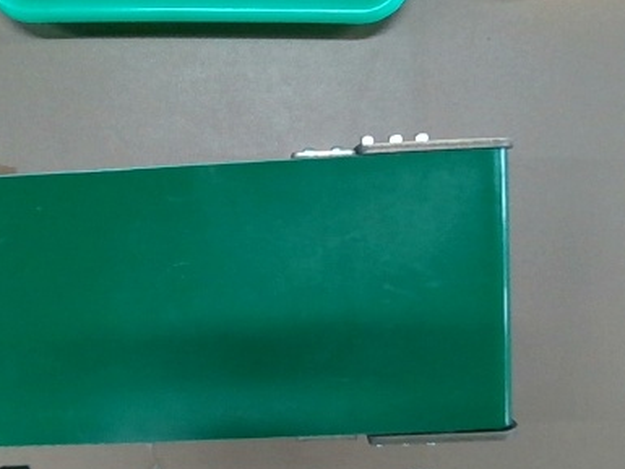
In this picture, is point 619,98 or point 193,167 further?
point 619,98

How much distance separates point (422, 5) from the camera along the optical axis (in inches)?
15.54

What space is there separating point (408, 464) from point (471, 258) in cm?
15.8

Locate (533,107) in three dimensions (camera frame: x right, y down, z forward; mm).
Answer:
(135, -77, 400)

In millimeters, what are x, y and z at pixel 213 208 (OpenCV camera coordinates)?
(-52, -13, 328)

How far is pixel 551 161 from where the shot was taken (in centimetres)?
40.2

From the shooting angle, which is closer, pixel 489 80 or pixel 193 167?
pixel 193 167

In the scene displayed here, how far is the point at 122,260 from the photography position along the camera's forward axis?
327 mm

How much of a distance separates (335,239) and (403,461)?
0.565ft

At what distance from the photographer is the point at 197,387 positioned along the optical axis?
0.330 metres

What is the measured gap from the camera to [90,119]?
1.285 ft

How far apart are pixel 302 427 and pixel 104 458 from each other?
15.7 centimetres

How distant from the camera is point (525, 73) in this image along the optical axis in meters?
0.399

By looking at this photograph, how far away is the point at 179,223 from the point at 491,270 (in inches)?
6.51

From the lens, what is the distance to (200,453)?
0.405 metres

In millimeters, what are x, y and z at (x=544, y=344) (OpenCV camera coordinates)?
(147, 71, 408)

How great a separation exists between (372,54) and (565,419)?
0.862 feet

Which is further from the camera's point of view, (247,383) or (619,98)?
(619,98)

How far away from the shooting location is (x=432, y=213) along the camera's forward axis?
1.091 feet

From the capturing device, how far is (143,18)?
0.368 metres

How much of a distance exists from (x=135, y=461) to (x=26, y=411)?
0.101 m
